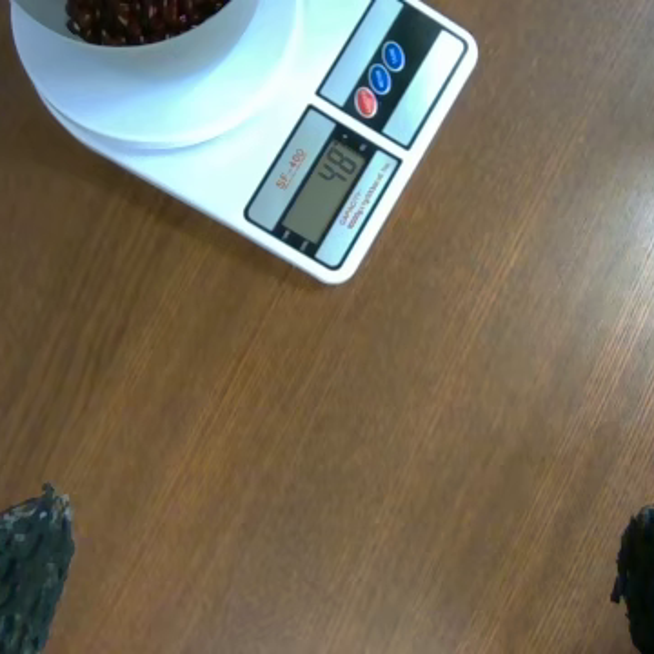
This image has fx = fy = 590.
> Which way is the scale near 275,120 from the fingertips, left or right, and how far? Answer in inches. Count left as positive.
+1.6
> How much do the fingers need to go left or right to get in line with the display near 331,180? Answer in inches. Use signs: + is left.
+0.5
